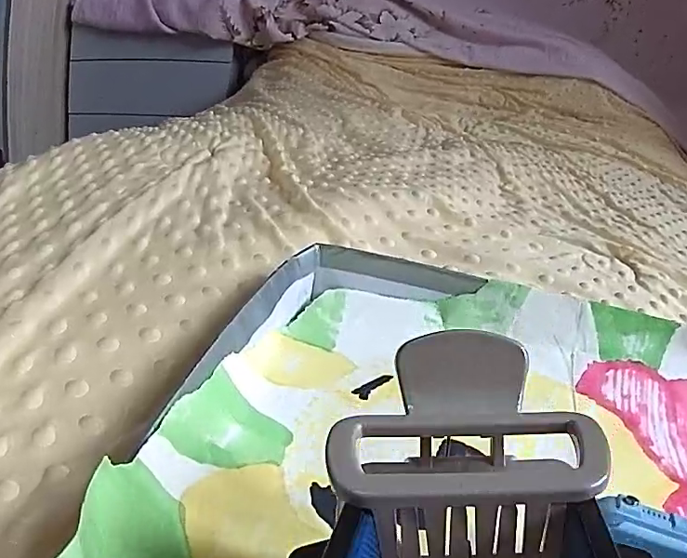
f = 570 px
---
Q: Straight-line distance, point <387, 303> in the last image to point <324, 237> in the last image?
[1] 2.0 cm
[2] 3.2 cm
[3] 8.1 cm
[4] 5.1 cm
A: [3]
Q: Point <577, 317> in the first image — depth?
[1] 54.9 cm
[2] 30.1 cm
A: [2]
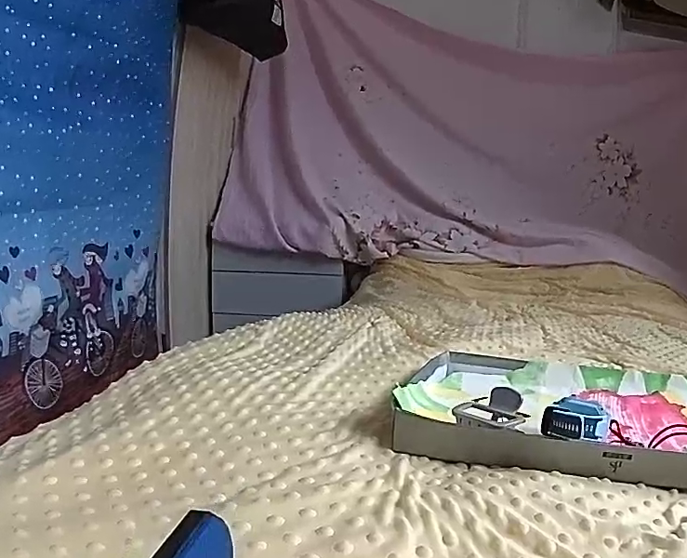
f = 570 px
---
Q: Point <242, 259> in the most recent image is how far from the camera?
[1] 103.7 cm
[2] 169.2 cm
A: [2]
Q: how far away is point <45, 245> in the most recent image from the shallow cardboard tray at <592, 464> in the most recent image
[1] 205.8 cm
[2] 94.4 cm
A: [2]
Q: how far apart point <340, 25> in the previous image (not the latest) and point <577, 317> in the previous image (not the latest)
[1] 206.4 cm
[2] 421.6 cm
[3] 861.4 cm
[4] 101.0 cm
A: [4]
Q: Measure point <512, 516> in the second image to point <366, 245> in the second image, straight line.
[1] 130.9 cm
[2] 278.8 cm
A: [1]
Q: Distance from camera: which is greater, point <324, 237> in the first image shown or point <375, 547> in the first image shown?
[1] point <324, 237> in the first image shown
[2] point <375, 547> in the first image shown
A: [1]
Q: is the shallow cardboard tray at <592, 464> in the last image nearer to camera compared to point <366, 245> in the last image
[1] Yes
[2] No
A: [1]
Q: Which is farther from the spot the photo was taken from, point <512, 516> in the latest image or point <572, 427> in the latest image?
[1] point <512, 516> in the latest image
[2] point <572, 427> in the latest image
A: [2]
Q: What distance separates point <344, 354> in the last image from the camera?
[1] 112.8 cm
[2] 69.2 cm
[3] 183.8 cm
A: [2]
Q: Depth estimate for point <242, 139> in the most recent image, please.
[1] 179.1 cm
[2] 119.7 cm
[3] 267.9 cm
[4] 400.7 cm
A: [1]
